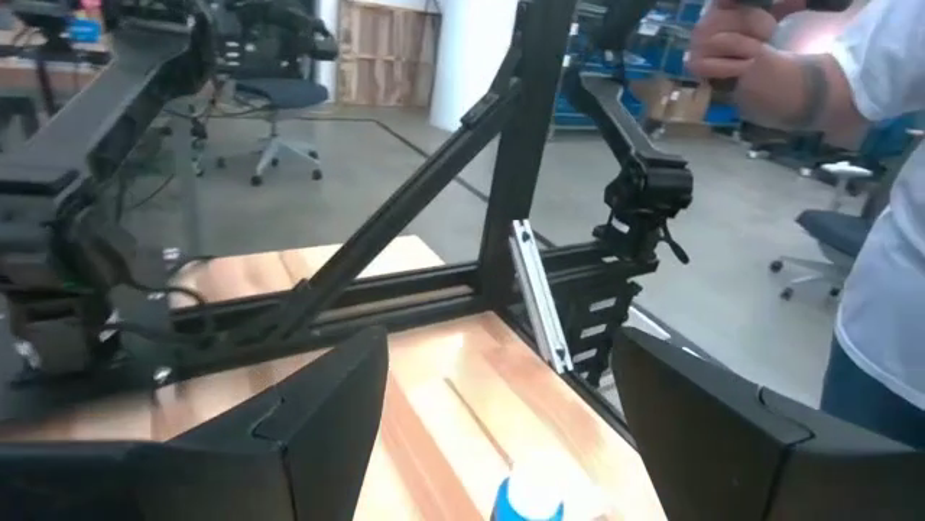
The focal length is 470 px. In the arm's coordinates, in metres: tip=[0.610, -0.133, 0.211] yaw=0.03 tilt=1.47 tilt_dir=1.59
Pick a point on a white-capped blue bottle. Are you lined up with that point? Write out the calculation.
White-capped blue bottle: pixel (528, 500)
Spot straight below the gripper: below the picture
Offset right in the picture ≈ 0.033 m
Offset up in the picture ≈ 0.059 m
Picture right, in the arm's axes = (cos(yaw), sin(yaw)) = (cos(0.03), sin(0.03)) = (1.000, 0.030)
Picture up, in the arm's axes = (-sin(yaw), cos(yaw)) = (-0.030, 1.000)
Move = offset right * picture right + offset up * picture up = 0.033 * (1.000, 0.030) + 0.059 * (-0.030, 1.000) = (0.031, 0.060) m
New position = tip + move = (0.610, -0.133) + (0.031, 0.060) = (0.641, -0.073) m
Distance to move = sqrt(0.031^2 + 0.060^2) = 0.068 m
Lined up (within 0.02 m)? 0.068 >= 0.02, so no
